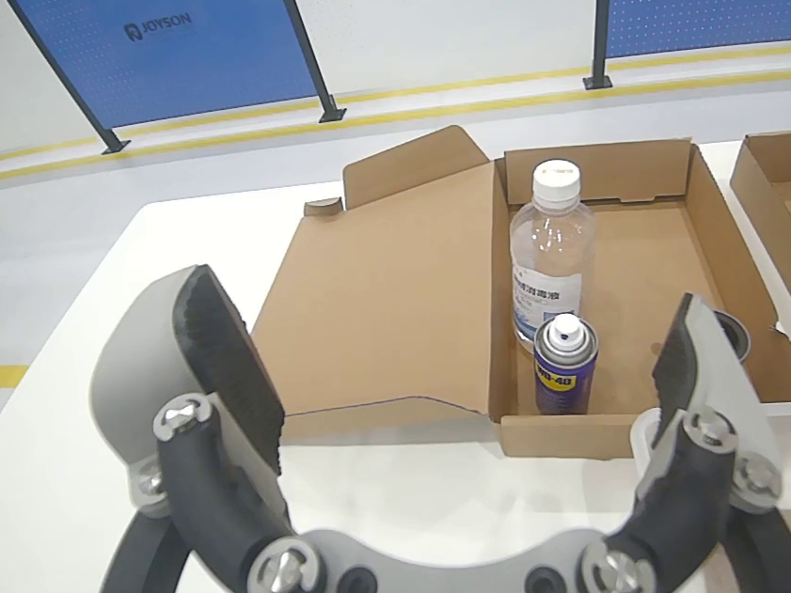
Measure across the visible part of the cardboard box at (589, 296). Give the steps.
True span ≈ 48.8 cm
Edge pixels: (275, 278), (773, 307)
Apparent span = √((773 - 275)² + (307 - 278)²) = 499 px
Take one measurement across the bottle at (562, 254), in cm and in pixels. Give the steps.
True span ≈ 5.7 cm
Edge pixels: (511, 254), (592, 254)
Apparent span = 592 - 511 = 81 px
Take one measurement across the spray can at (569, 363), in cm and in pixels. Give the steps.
True span ≈ 4.1 cm
Edge pixels: (534, 363), (595, 363)
Apparent span = 595 - 534 = 61 px
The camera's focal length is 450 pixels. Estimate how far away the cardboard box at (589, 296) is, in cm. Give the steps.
Distance = focal length · true span / apparent span = 450 · 48.8 / 499 = 44.0 cm
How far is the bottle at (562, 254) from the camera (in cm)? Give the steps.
Distance = focal length · true span / apparent span = 450 · 5.7 / 81 = 31.7 cm
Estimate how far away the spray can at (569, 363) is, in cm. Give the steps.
Distance = focal length · true span / apparent span = 450 · 4.1 / 61 = 30.2 cm
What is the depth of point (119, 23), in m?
2.258
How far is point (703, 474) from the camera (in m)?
0.078
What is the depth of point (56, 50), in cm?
236.3
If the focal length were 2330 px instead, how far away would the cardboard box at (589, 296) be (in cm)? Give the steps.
Distance = focal length · true span / apparent span = 2330 · 48.8 / 499 = 227.9 cm
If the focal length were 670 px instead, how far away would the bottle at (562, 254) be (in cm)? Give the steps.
Distance = focal length · true span / apparent span = 670 · 5.7 / 81 = 47.1 cm
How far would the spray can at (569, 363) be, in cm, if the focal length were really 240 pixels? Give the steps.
Distance = focal length · true span / apparent span = 240 · 4.1 / 61 = 16.1 cm
